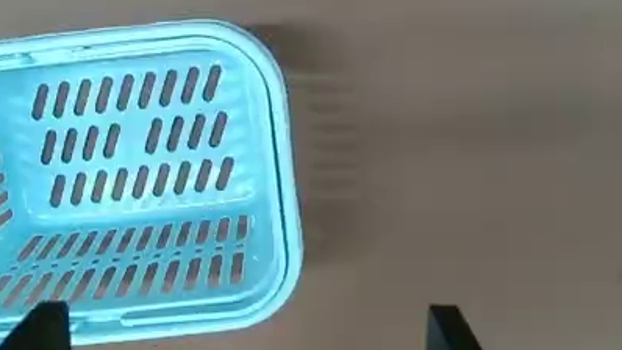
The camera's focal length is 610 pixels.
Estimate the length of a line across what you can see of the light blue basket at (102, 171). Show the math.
Physical size ~ 23.3 cm
Edge pixels: (54, 36), (86, 342)
Size in pixels = sqrt((86 - 54)**2 + (342 - 36)**2) = 308 px
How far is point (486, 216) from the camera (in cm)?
63.5
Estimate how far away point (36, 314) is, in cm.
13.0
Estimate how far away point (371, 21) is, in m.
0.59
